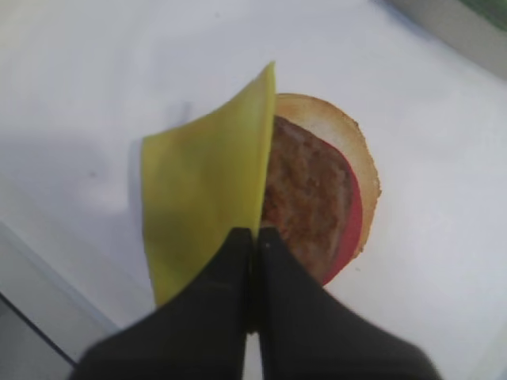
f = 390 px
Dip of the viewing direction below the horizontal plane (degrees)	86
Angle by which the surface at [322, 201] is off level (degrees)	8
